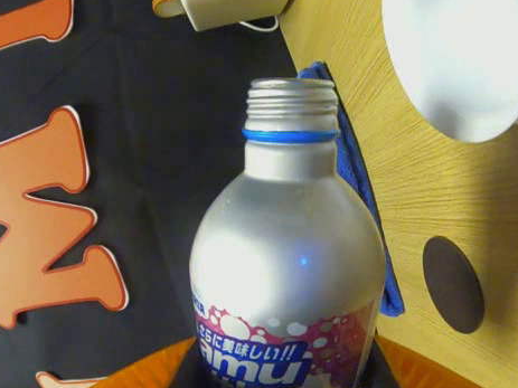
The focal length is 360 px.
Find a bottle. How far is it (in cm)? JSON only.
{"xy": [290, 257], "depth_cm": 8.9}
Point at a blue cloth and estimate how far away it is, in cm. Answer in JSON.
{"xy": [349, 154], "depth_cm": 39.1}
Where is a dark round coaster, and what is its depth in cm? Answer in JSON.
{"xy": [453, 285], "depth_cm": 25.4}
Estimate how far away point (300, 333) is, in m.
0.09
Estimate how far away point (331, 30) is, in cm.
35.1
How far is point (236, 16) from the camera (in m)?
0.46
